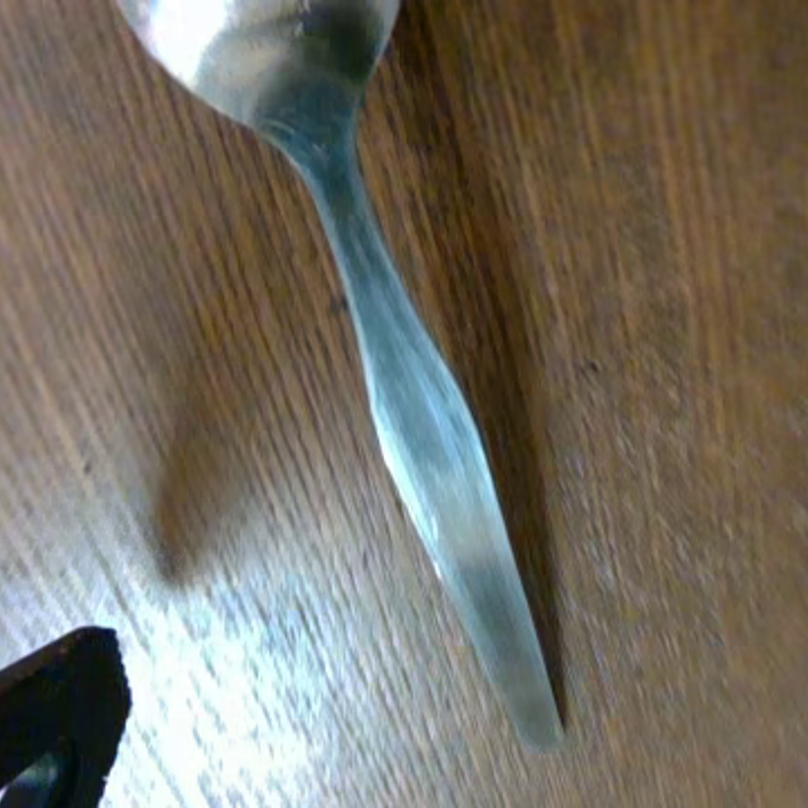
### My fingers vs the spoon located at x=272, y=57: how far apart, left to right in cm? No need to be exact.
Left 2cm.

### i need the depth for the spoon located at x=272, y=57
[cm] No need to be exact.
7cm.

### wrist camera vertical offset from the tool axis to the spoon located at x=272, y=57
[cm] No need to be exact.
Up 7cm.

